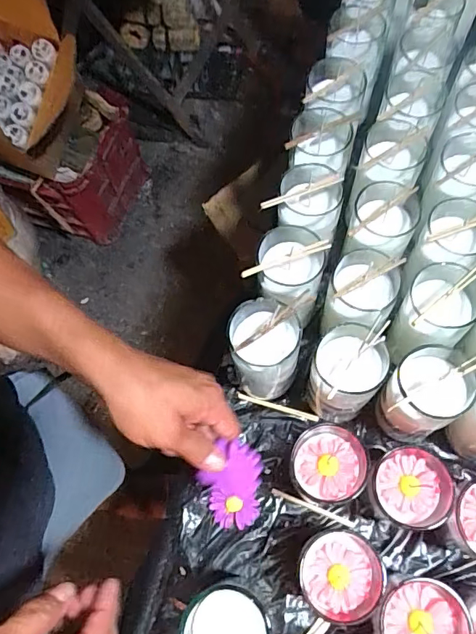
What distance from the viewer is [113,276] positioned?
1411 millimetres

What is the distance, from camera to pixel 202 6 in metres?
1.72

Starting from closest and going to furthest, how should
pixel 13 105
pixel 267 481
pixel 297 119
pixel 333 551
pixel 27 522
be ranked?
pixel 333 551, pixel 27 522, pixel 267 481, pixel 297 119, pixel 13 105

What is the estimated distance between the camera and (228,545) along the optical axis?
1.501 feet

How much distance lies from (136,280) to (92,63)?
81.1 centimetres

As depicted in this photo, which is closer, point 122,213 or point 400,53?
point 400,53

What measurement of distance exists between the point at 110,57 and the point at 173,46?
8.48 inches

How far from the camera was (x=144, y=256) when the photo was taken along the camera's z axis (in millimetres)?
1452

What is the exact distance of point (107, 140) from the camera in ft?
4.37

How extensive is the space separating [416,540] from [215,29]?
182.5 cm

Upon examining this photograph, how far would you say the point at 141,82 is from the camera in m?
1.53

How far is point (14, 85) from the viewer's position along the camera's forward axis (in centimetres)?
106.4

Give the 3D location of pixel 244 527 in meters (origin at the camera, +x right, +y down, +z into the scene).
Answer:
(0.006, 0.214, 0.458)

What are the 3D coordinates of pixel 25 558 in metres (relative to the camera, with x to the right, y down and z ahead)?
(-0.193, 0.222, 0.421)

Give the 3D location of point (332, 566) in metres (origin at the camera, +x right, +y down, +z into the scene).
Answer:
(0.081, 0.214, 0.379)

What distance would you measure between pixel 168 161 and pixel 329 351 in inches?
52.73

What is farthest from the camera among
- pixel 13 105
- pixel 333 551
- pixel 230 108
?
pixel 230 108

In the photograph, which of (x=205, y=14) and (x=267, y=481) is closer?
(x=267, y=481)

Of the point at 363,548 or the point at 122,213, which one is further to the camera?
the point at 122,213

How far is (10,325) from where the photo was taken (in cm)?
36.0

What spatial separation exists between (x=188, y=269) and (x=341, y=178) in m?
0.97

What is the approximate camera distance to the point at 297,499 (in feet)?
1.54

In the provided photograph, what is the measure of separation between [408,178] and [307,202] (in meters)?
0.11
